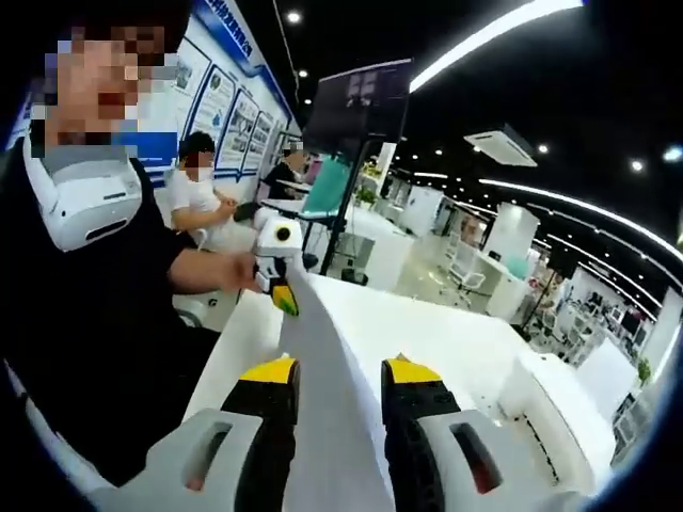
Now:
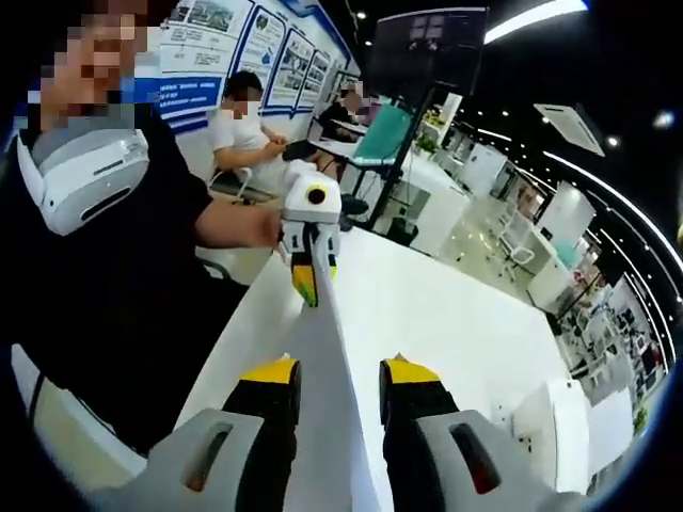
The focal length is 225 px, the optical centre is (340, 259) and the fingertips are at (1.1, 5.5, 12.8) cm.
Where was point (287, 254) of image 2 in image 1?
[265, 280]
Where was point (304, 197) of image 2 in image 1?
[273, 236]
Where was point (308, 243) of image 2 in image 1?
[281, 271]
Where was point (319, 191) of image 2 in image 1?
[285, 229]
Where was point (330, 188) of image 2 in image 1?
[293, 226]
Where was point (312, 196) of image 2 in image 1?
[280, 234]
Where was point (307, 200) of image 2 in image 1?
[276, 237]
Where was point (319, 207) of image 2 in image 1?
[286, 243]
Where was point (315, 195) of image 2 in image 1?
[282, 233]
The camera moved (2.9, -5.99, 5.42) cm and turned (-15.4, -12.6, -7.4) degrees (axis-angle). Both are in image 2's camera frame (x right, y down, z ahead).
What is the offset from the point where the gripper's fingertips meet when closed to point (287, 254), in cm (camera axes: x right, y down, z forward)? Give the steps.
Same point in image 1: (265, 280)
Lens distortion: small
Corrected for the turn = (265, 280) rotated by (15.4, 12.6, 7.4) degrees = (318, 213)
Disparity in y = 213 - 254 = -41 px
Pixels from centre = 213 - 259 = -46 px
Depth = (focal length · move down - pixels from centre · move ahead) / disparity = (225 · (-5.99) - (-46) · 5.42) / (-41) = (-1347.75 - (-249.32)) / (-41) = -1098.43 / (-41) = 26.8 cm
Right of the camera = (x - centre x) · depth / focal length = (287 - 340) · 26.8 / 225 = -6.3 cm
Down from the camera = (y - centre y) · depth / focal length = (254 - 259) · 26.8 / 225 = -0.6 cm
From the fingertips = (right, down, depth) - fingertips = (-6.3, -0.6, 26.8) - (1.1, 5.5, 12.8) = (-7.4, -6.1, 14.0) cm
Would the fingertips close on that exact spot? no
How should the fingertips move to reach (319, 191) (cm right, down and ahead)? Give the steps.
Same point in image 1: (285, 229)
Lens distortion: small
Corrected for the turn = (285, 229) rotated by (15.4, 12.6, 7.4) degrees = (342, 161)
Disparity in y = 161 - 191 = -30 px
Pixels from centre = 161 - 259 = -98 px
Depth = (focal length · move down - pixels from centre · move ahead) / disparity = (225 · (-5.99) - (-98) · 5.42) / (-30) = (-1347.75 - (-531.16)) / (-30) = -816.59 / (-30) = 27.2 cm
Right of the camera ≈ -2.6 cm
Down from the camera ≈ -8.5 cm
From the fingertips = (right, down, depth) - fingertips = (-2.6, -8.5, 27.2) - (1.1, 5.5, 12.8) = (-3.7, -14.0, 14.4) cm
Would the fingertips close on that exact spot? no
